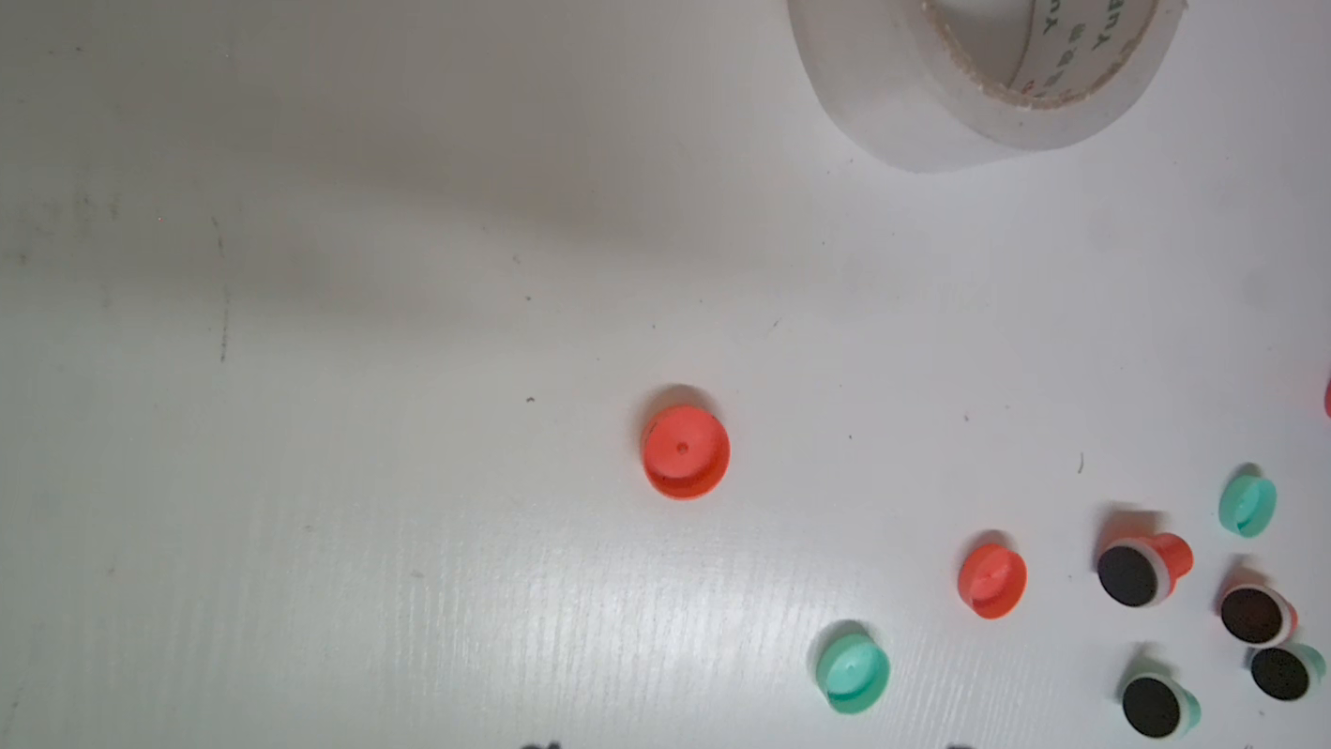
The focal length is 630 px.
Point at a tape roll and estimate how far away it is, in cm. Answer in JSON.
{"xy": [905, 91], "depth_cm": 15.5}
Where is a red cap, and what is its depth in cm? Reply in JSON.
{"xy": [687, 435], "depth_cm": 18.8}
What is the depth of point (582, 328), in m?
0.174
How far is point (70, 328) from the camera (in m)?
0.138
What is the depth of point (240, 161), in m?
0.142
